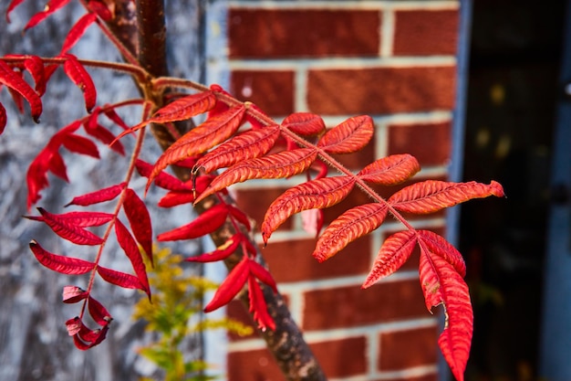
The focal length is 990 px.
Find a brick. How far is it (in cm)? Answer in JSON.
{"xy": [380, 89], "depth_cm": 130.1}
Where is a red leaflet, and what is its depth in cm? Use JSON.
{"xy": [264, 169], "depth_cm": 69.6}
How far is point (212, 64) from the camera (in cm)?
122.6
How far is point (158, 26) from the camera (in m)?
0.806
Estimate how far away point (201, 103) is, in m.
0.761
